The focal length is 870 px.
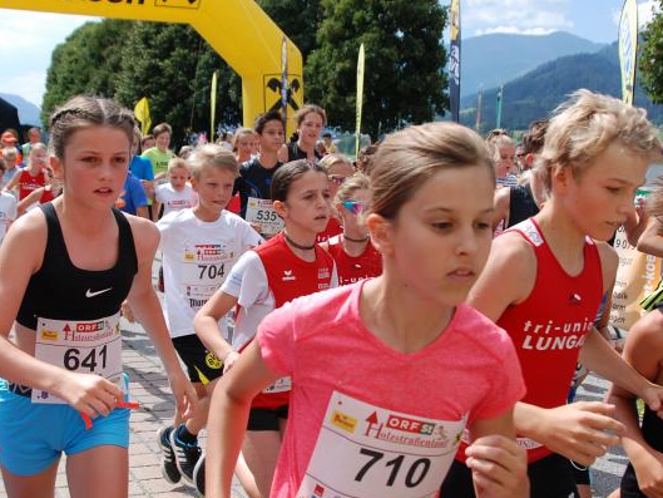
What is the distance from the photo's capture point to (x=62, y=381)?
2.41 meters

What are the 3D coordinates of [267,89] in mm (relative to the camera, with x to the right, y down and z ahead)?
(-1266, -3134, 17113)

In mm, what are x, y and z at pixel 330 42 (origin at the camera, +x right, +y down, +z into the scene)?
(-86, -10888, 45945)

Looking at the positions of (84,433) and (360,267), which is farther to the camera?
(360,267)

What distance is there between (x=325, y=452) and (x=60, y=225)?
152cm

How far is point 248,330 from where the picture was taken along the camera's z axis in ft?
14.2

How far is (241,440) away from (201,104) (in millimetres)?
52161

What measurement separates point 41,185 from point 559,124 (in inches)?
397

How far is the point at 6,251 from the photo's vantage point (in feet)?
9.84

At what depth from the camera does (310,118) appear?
8604 mm

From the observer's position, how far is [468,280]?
1.92m

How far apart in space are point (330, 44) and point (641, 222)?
1578 inches

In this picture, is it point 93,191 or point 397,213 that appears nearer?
point 397,213

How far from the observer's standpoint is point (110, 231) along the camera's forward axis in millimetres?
3280

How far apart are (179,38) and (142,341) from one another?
153ft

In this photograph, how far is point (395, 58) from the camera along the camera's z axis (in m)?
44.1

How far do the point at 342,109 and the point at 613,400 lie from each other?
42.9m

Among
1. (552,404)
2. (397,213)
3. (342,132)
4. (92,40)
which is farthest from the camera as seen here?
(92,40)

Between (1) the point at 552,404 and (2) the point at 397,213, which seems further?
(1) the point at 552,404

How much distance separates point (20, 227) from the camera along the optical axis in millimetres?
3027

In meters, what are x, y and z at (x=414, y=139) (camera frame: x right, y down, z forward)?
(0.19, -0.26, 2.05)

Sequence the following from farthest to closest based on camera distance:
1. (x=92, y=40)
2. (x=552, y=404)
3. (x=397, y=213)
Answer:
(x=92, y=40)
(x=552, y=404)
(x=397, y=213)

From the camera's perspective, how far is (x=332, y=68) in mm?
45318
